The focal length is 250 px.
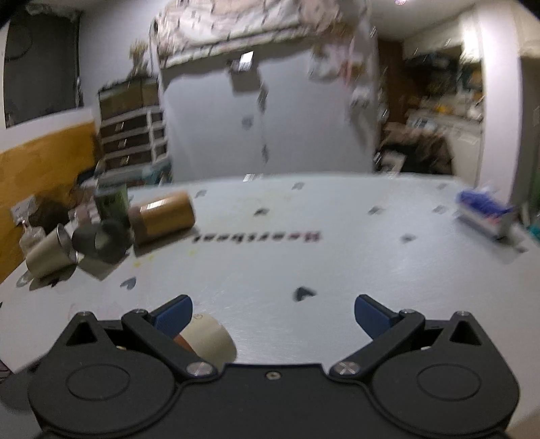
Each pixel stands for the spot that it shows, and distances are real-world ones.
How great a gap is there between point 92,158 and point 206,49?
0.99 m

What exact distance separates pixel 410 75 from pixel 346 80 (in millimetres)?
2552

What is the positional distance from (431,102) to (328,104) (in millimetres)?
2556

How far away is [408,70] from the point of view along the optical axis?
2534 millimetres

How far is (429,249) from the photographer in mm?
354

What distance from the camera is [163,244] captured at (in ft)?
1.43

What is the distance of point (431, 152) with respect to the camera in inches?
45.09

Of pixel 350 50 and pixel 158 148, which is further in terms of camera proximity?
pixel 158 148

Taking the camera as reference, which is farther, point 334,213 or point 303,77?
point 303,77

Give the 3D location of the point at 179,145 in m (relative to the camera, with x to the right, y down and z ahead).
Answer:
(-0.550, -0.513, 1.306)

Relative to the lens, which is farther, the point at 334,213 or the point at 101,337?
the point at 334,213

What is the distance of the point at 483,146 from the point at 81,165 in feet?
9.38

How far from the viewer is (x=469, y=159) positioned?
1.59 meters

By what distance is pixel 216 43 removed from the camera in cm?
97.9

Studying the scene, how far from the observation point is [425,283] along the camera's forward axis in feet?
0.95

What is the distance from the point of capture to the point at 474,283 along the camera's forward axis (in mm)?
270

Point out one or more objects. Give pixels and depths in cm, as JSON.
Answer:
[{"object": "blue tissue pack", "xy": [486, 214], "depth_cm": 35.1}]

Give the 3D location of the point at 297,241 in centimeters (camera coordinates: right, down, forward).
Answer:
(3.6, 1.0, 41.2)
